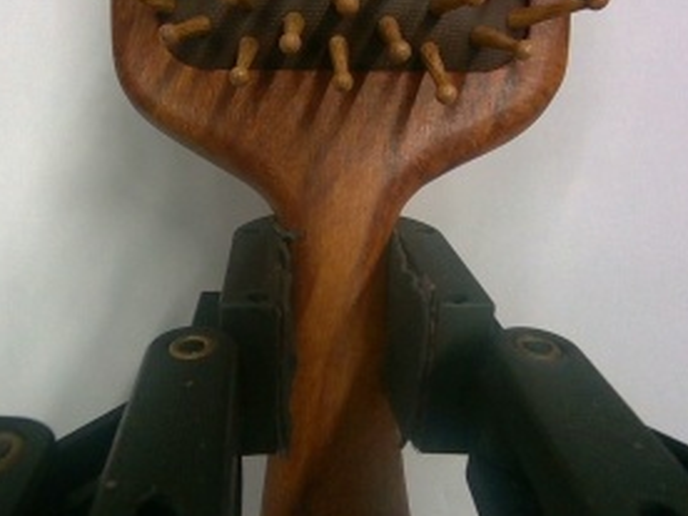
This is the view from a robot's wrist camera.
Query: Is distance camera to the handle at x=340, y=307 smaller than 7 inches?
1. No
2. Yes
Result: 2
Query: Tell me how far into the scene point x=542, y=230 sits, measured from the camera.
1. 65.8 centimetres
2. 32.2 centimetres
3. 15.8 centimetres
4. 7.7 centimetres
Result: 3
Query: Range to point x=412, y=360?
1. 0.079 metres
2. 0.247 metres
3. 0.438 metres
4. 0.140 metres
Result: 1
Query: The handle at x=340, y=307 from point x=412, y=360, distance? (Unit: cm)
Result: 1.6 centimetres
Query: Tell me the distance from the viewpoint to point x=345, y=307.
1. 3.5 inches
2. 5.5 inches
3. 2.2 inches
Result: 1
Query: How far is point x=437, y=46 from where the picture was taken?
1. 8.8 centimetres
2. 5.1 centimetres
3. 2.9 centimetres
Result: 1
